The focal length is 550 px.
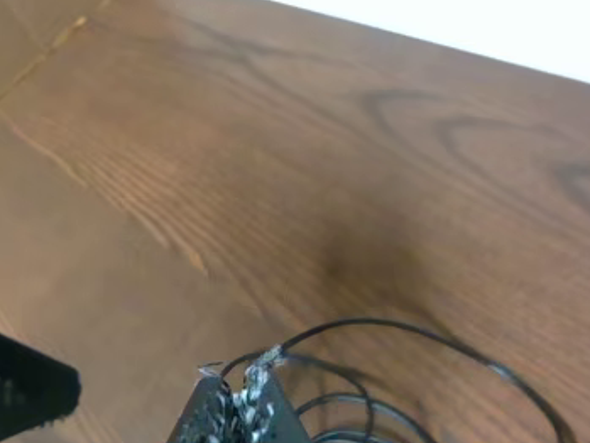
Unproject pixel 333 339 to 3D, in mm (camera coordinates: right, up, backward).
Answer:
(30, -96, -455)

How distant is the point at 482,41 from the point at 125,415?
1.623 ft

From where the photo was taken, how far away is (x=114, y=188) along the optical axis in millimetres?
616

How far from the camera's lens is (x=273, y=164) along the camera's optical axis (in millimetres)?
574

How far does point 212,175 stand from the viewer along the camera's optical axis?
1.932 feet

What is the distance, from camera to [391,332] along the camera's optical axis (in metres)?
0.447

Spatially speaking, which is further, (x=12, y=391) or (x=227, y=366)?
(x=227, y=366)

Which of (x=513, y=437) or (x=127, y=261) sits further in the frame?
(x=127, y=261)

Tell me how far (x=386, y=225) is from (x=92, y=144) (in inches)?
15.36

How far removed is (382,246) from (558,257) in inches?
5.25

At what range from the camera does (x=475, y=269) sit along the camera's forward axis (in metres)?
0.460

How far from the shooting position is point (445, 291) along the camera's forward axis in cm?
45.6

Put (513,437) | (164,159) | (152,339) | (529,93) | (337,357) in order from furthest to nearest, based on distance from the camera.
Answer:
(164,159), (529,93), (152,339), (337,357), (513,437)

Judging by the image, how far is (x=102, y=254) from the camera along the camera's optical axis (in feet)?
1.860

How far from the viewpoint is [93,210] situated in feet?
1.986

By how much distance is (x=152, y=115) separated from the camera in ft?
2.194

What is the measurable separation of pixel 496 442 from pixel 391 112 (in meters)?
0.322

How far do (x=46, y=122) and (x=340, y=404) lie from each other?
55.5 cm

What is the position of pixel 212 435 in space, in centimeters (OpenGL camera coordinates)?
(-1.1, -2.8, -6.9)

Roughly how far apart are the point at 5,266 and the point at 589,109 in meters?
0.611

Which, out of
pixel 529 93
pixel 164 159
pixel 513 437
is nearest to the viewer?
pixel 513 437

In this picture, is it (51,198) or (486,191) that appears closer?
(486,191)

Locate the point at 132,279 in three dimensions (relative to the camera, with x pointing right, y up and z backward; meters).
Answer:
(-0.164, -0.059, -0.538)
